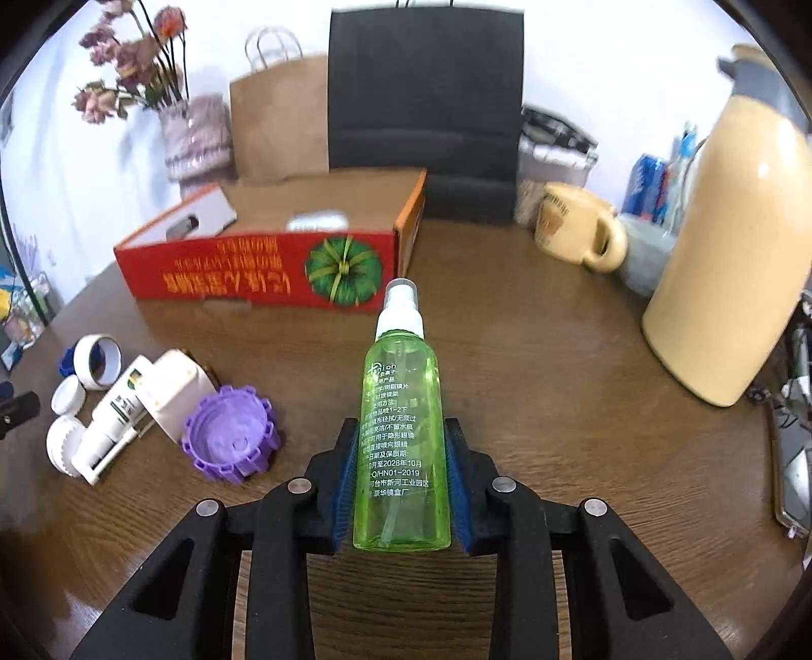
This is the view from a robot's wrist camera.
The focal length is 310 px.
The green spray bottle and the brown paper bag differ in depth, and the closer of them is the green spray bottle.
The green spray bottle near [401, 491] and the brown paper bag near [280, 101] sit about 52.3 cm from each other.
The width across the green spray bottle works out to 2.8 cm.
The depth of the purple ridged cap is 13.5 cm.
